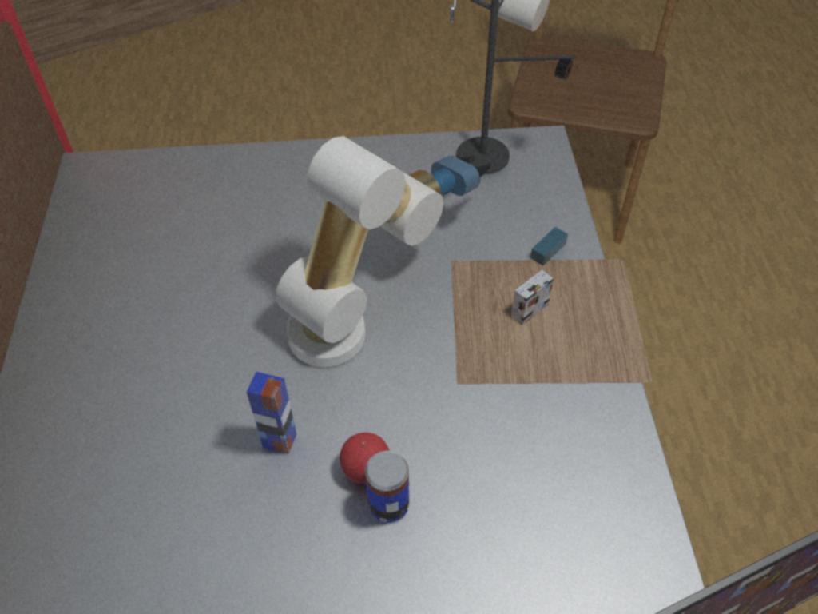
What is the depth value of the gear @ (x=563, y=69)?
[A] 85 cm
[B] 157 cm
[B]
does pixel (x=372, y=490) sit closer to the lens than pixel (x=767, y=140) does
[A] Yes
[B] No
[A]
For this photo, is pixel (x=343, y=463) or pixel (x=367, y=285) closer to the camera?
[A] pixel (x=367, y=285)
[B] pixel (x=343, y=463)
[B]
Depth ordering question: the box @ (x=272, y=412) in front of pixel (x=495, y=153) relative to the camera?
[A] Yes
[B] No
[A]
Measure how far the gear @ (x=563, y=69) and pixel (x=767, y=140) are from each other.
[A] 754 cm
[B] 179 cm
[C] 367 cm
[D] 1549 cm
[B]
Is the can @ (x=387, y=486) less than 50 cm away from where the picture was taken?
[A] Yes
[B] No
[B]
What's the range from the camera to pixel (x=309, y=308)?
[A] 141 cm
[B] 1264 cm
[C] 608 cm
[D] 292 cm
[A]
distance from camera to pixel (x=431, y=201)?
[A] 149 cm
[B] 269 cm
[A]
